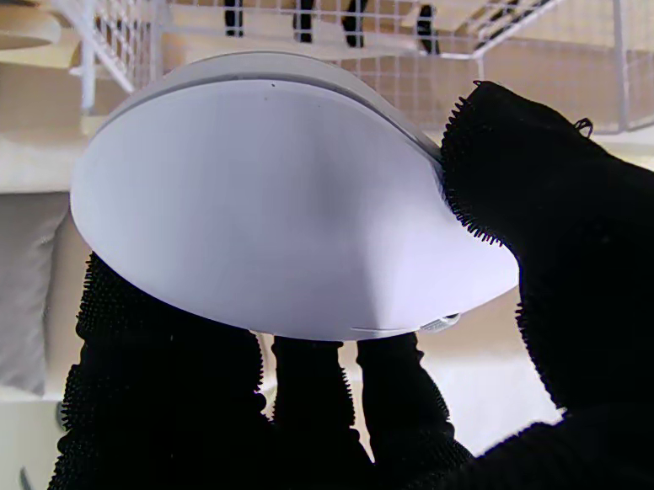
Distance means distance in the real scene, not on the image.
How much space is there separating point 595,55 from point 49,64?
63.5 cm

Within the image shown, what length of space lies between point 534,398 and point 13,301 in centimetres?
60.9

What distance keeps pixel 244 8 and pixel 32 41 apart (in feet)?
0.75

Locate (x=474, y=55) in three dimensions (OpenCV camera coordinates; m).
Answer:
(0.167, -0.214, 0.503)

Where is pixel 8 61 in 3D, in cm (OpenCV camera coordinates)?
(-33.9, -19.7, 49.8)

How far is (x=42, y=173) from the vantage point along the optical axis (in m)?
0.49

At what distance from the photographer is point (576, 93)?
0.54 m

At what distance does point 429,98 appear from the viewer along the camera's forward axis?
0.50 meters

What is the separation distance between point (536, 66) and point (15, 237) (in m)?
0.61

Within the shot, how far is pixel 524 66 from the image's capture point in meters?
0.52

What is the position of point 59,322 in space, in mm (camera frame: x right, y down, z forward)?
(-281, 81, 504)

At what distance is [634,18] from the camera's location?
18.82 inches

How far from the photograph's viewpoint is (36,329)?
501 mm

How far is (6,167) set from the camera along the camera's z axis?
0.49 meters

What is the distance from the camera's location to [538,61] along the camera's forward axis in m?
0.53

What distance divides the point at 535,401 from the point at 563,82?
0.40m

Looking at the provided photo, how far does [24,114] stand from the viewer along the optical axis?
1.631 feet
